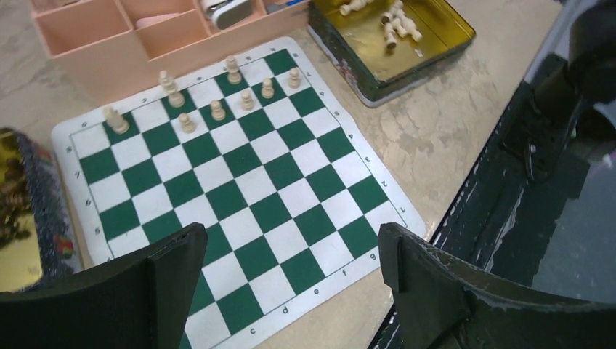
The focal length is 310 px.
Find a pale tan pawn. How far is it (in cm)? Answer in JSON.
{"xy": [116, 121], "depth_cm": 36.2}
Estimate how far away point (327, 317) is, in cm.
32.0
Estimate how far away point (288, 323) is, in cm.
31.4
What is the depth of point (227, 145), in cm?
38.1
